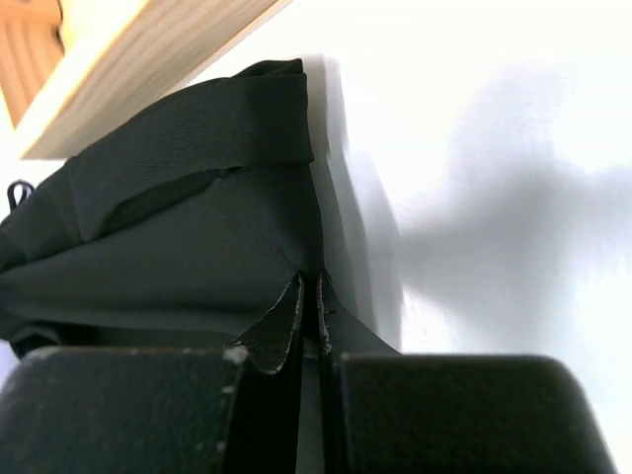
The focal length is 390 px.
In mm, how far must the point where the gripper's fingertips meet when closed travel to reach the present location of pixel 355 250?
25

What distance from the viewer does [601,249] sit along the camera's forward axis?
0.349ft

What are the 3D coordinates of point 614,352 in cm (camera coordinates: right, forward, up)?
(8.5, 11.0, -3.3)

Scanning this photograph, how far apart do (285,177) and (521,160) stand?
0.084 metres

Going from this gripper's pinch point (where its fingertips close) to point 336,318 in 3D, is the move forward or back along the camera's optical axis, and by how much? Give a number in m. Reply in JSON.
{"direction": "back", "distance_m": 0.049}

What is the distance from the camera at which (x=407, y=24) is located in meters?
0.127

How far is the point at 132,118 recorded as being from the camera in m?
0.181

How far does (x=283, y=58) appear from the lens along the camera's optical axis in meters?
0.162

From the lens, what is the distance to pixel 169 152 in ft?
0.555

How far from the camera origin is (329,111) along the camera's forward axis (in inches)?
6.06

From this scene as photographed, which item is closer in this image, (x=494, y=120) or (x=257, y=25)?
(x=494, y=120)

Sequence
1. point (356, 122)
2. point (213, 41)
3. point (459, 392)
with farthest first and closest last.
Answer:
point (213, 41)
point (356, 122)
point (459, 392)

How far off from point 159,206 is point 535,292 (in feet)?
0.569

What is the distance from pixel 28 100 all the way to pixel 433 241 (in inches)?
11.55

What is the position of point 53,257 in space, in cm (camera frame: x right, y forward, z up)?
(-17.2, 24.9, -1.3)

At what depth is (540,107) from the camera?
0.109 meters

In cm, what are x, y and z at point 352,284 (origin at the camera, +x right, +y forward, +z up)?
(1.5, 16.5, -2.1)

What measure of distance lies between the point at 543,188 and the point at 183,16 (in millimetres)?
140

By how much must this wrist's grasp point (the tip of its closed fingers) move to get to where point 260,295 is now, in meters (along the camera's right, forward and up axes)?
(-0.023, 0.023, -0.008)

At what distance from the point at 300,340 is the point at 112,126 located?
219 millimetres

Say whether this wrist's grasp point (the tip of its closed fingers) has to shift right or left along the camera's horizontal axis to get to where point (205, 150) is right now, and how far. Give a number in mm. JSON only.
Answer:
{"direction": "left", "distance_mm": 43}

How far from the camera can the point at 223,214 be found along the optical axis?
175mm

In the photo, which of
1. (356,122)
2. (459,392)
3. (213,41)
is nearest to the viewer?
(459,392)

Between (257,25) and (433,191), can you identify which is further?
(257,25)

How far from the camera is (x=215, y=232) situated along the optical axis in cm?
17.9

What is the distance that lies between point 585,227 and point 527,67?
4.8cm

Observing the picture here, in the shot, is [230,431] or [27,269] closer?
[230,431]
